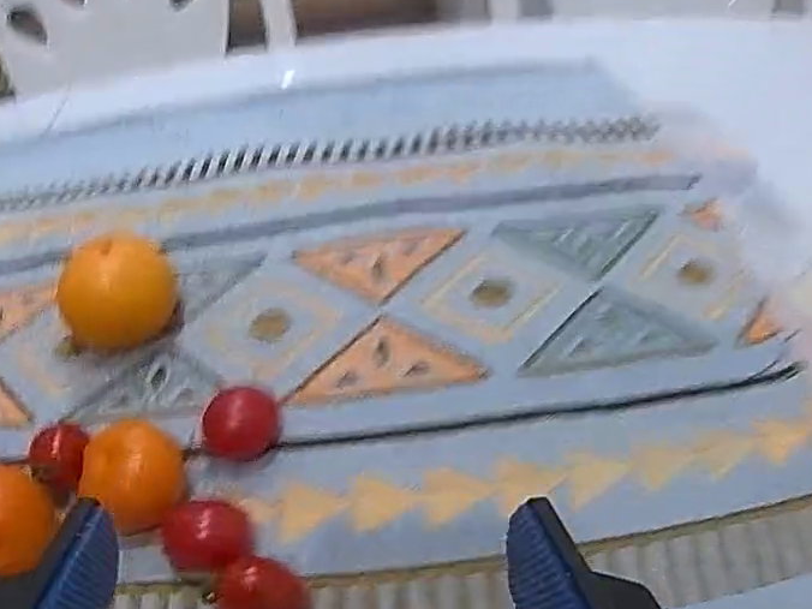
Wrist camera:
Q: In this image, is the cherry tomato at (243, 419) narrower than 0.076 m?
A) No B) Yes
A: B
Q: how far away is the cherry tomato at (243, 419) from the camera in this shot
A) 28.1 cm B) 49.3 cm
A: A
